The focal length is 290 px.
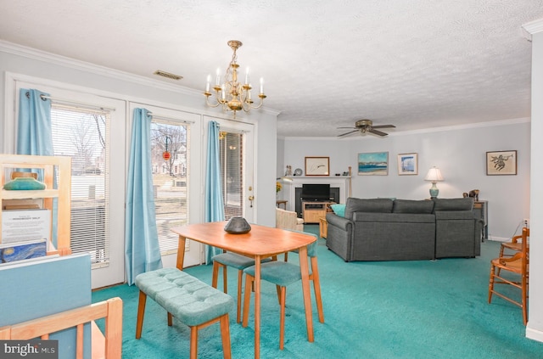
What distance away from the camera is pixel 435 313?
2.69 m

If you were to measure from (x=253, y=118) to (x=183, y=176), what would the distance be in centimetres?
158

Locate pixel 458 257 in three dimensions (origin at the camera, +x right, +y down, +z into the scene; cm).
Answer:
(298, 124, 457)

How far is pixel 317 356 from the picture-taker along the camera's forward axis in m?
2.02

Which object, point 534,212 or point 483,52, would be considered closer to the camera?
point 534,212

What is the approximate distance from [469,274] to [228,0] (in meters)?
4.24

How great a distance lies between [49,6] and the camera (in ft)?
6.67

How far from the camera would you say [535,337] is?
2.23 meters

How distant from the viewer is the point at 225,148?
4508mm

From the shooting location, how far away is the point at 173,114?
381cm

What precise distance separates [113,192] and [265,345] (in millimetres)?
2376

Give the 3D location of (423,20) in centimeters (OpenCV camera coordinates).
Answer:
(115, -120, 217)

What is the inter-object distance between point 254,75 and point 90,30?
5.41 feet

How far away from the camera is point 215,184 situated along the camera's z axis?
13.5 ft

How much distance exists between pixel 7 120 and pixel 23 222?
6.43 feet

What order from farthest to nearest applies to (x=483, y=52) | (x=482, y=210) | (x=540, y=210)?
(x=482, y=210), (x=483, y=52), (x=540, y=210)

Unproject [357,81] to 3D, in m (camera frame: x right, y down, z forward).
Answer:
(1.08, -1.22, 3.60)

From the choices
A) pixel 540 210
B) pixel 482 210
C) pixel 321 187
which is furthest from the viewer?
pixel 321 187

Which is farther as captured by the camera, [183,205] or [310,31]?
[183,205]

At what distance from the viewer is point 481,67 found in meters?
3.08

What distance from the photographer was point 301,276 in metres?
2.21

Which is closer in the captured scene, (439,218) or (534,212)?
(534,212)

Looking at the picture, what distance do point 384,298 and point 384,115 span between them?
3637 mm
